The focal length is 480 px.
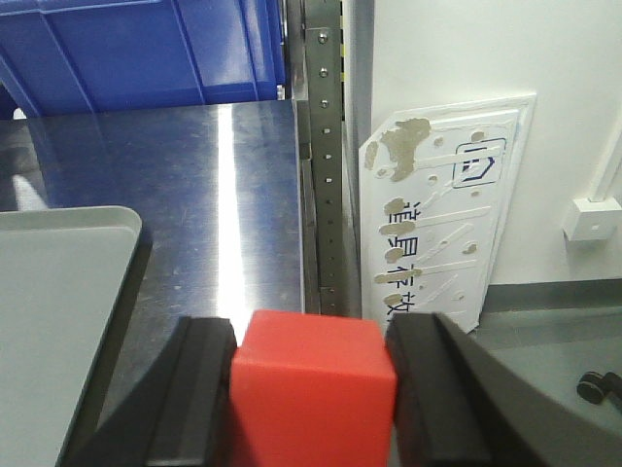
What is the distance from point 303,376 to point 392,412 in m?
0.020

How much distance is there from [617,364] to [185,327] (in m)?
1.297

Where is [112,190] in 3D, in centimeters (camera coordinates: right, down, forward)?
(-18.7, -2.5, 46.1)

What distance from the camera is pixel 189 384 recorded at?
87 millimetres

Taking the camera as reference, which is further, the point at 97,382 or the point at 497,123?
the point at 497,123

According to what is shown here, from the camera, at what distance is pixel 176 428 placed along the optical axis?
7.8 centimetres

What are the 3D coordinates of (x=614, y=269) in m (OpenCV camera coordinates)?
(0.706, 0.124, 1.126)

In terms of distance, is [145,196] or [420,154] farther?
[420,154]

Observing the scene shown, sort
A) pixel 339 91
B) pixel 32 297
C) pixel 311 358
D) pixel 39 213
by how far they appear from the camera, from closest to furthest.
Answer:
pixel 311 358, pixel 32 297, pixel 39 213, pixel 339 91

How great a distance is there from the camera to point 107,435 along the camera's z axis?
74 mm

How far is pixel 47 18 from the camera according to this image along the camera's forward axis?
50.2cm

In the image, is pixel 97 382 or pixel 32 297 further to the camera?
pixel 32 297

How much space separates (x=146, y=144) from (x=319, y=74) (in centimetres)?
28.8

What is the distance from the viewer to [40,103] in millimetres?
579

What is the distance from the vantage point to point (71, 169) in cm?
49.1

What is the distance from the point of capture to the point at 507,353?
1.162m

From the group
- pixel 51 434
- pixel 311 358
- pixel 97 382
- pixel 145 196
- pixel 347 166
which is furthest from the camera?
pixel 347 166

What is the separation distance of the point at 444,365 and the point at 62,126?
0.571m

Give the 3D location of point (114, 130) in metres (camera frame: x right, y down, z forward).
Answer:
(-0.218, -0.096, 0.543)

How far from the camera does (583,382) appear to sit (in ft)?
3.539

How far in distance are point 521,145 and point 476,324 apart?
49.4cm

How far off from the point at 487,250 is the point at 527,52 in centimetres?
42.2

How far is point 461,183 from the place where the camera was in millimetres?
912
